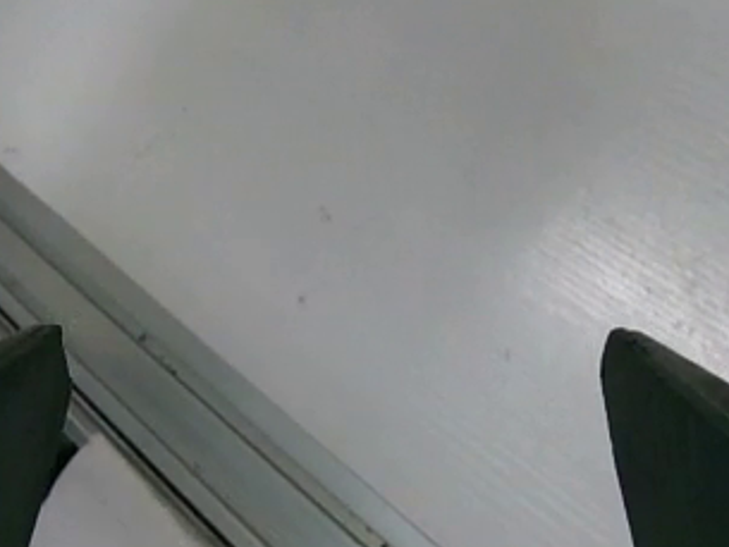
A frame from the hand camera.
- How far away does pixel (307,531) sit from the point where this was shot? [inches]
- Around 16.0 in.
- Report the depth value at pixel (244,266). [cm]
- Depth: 45.1 cm.
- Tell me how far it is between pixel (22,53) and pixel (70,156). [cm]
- About 9.9 cm, straight-line.
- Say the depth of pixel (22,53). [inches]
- 23.2 in, roughly.
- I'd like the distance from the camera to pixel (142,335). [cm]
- Pixel (142,335) sits about 48.2 cm away.
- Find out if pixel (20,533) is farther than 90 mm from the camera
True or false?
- True.
